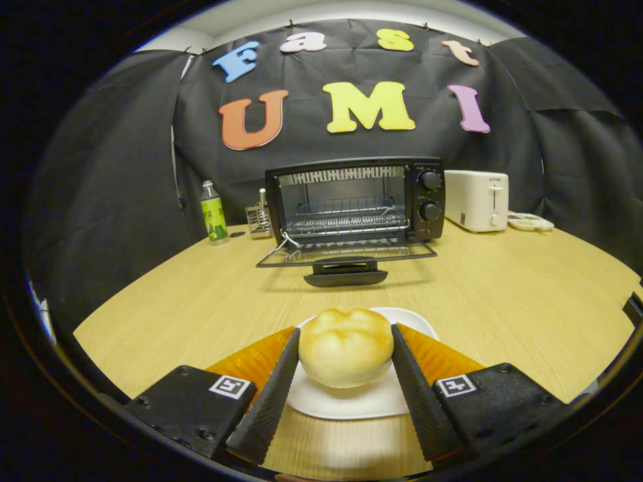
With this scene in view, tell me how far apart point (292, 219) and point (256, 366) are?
0.41 metres

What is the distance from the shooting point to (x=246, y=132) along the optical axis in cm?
75.5

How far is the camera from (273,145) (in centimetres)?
76.0

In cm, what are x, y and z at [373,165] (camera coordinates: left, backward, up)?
(-8.7, -35.4, 15.3)

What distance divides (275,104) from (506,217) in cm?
93.0

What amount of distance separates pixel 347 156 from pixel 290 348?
2.510ft

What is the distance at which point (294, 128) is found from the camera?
73.9 centimetres

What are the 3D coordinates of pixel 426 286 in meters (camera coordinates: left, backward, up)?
(-0.140, -0.264, -0.070)

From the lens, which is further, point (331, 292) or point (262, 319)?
point (331, 292)

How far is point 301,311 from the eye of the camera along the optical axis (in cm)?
25.6

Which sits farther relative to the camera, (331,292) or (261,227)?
(261,227)

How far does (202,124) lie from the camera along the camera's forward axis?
73.8cm

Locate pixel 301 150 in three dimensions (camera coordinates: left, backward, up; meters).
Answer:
(0.082, -0.756, 0.389)

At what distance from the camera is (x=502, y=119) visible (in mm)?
583

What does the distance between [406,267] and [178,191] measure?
973 mm

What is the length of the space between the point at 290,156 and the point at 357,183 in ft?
1.13

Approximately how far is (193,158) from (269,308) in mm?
886

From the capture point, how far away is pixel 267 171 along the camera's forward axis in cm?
38.2

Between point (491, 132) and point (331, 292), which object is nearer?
point (331, 292)

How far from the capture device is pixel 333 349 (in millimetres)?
108

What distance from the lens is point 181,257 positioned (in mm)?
539

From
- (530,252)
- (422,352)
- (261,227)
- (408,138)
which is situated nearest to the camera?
(422,352)

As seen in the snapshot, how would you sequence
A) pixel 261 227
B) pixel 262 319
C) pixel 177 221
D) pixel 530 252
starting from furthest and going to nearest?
pixel 177 221 > pixel 261 227 > pixel 530 252 > pixel 262 319
